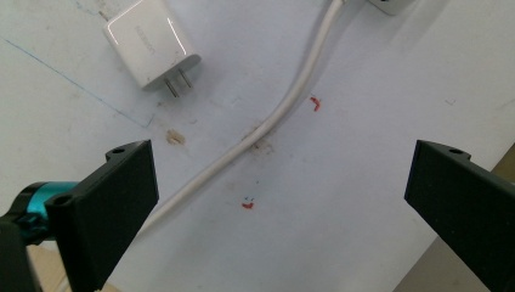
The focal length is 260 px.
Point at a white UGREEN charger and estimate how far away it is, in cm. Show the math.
Position in the image: (143, 33)
Endpoints: (127, 69), (183, 32)
Span in the image = sqrt((183 - 127)**2 + (69 - 32)**2) = 67 px
Physical span ~ 4.5 cm
Depth = focal length * physical span / span in the image = 260 * 4.5 / 67 = 17.5 cm
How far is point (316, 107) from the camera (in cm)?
20.0
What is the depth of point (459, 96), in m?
0.20
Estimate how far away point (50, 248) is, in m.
0.22
